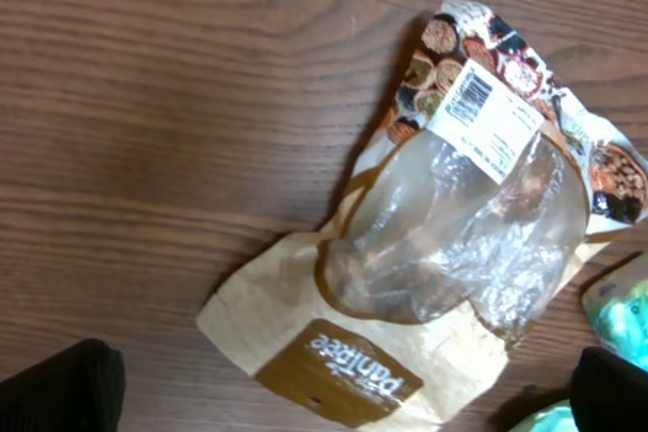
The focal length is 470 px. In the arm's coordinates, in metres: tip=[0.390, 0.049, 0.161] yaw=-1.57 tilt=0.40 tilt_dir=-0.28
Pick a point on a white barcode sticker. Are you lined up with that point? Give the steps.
White barcode sticker: pixel (488, 124)
Going straight down, the gripper lands at: (308, 247)
Gap right in the image ≈ 0.083 m
Gap up in the image ≈ 0.061 m
Image right, in the arm's axes = (cos(yaw), sin(yaw)) = (cos(-1.57), sin(-1.57)) = (0.001, -1.000)
Image up, in the arm's axes = (-sin(yaw), cos(yaw)) = (1.000, 0.001)
Move = gap right × image right + gap up × image up = 0.083 × (0.001, -1.000) + 0.061 × (1.000, 0.001) = (0.061, -0.083) m
Goal = tip + move = (0.390, 0.049) + (0.061, -0.083) = (0.451, -0.034) m
Length of the move = √(0.061² + (-0.083)²) = 0.103 m
Lined up (within 0.02 m)? 0.103 ≥ 0.02, so no
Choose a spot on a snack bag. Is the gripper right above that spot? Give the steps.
Snack bag: pixel (372, 316)
Going straight down, the gripper lands at: (308, 247)
Gap right in the image ≈ 0.030 m
Gap up in the image ≈ -0.030 m
Image right, in the arm's axes = (cos(yaw), sin(yaw)) = (cos(-1.57), sin(-1.57)) = (0.001, -1.000)
Image up, in the arm's axes = (-sin(yaw), cos(yaw)) = (1.000, 0.001)
Move = gap right × image right + gap up × image up = 0.030 × (0.001, -1.000) + (-0.030) × (1.000, 0.001) = (-0.030, -0.030) m
Goal = tip + move = (0.390, 0.049) + (-0.030, -0.030) = (0.360, 0.019) m
Length of the move = √((-0.030)² + (-0.030)²) = 0.042 m
Lined up (within 0.02 m)? 0.042 ≥ 0.02, so no
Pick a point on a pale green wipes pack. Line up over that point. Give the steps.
Pale green wipes pack: pixel (547, 429)
Going straight down, the gripper lands at: (308, 247)
Gap right in the image ≈ 0.135 m
Gap up in the image ≈ -0.105 m
Image right, in the arm's axes = (cos(yaw), sin(yaw)) = (cos(-1.57), sin(-1.57)) = (0.001, -1.000)
Image up, in the arm's axes = (-sin(yaw), cos(yaw)) = (1.000, 0.001)
Move = gap right × image right + gap up × image up = 0.135 × (0.001, -1.000) + (-0.105) × (1.000, 0.001) = (-0.105, -0.135) m
Goal = tip + move = (0.390, 0.049) + (-0.105, -0.135) = (0.285, -0.086) m
Length of the move = √((-0.105)² + (-0.135)²) = 0.171 m
Lined up already (within 0.02 m)? 0.171 ≥ 0.02, so no
